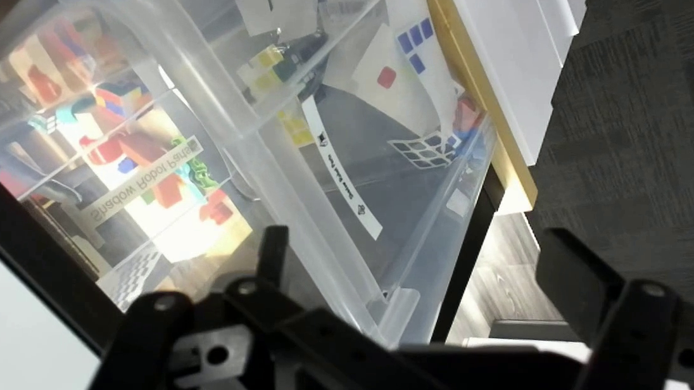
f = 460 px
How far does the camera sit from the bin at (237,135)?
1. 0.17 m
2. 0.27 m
1
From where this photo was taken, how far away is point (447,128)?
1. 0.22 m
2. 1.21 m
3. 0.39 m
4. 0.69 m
3
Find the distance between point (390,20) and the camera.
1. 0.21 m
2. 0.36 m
2
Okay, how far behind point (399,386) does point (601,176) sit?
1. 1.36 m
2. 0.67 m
1
